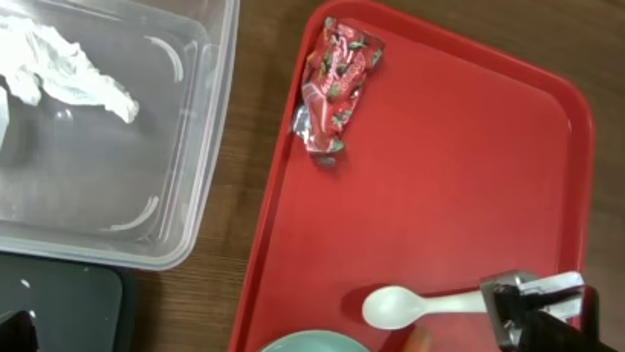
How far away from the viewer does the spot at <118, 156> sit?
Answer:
346mm.
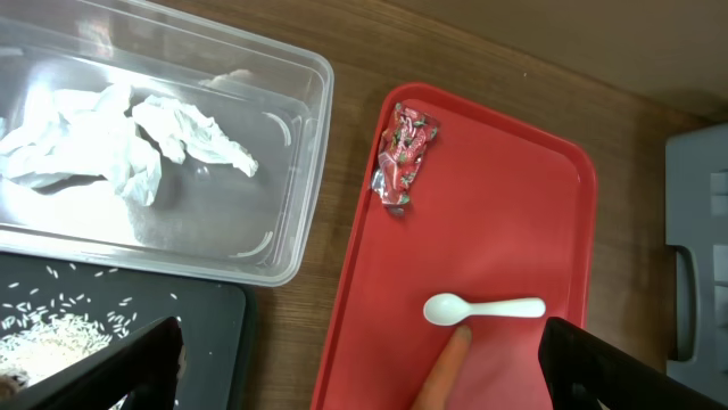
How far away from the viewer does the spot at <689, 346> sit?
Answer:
467mm.
